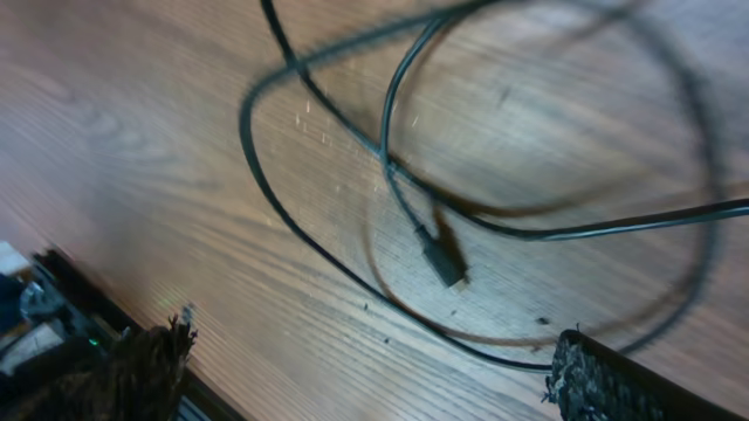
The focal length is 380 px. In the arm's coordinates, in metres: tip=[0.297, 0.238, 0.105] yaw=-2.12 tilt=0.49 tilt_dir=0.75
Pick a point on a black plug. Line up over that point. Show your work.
Black plug: at (446, 267)
Where the gripper would land: (473, 221)
Gap right in the image ≈ -0.011 m
Gap up in the image ≈ -0.027 m
Image right, in the arm's axes = (cos(yaw), sin(yaw)) = (cos(-2.12), sin(-2.12)) = (-0.522, -0.853)
Image up, in the arm's axes = (-sin(yaw), cos(yaw)) = (0.853, -0.522)
Move = gap right * image right + gap up * image up = -0.011 * (-0.522, -0.853) + (-0.027) * (0.853, -0.522) = (-0.017, 0.023) m
New position = tip + move = (0.297, 0.238) + (-0.017, 0.023) = (0.280, 0.261) m
Length of the move = sqrt((-0.017)^2 + 0.023^2) = 0.029 m
Lined up already (within 0.02 m)? 0.029 >= 0.02, so no
